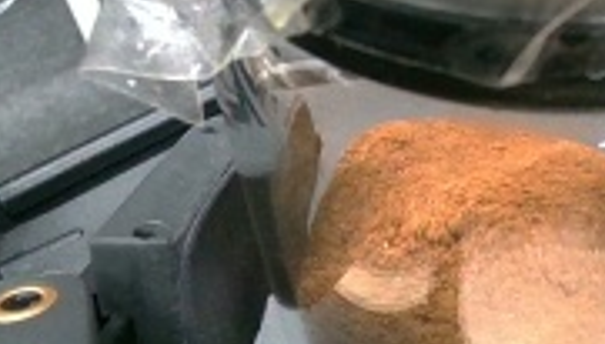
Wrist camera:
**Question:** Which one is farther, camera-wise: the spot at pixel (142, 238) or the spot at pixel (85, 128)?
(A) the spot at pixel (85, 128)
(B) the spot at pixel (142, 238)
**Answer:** (A)

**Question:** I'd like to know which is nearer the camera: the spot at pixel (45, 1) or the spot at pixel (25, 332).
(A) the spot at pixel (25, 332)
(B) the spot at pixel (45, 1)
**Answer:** (A)

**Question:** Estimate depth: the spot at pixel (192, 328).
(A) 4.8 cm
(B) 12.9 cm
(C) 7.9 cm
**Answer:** (C)

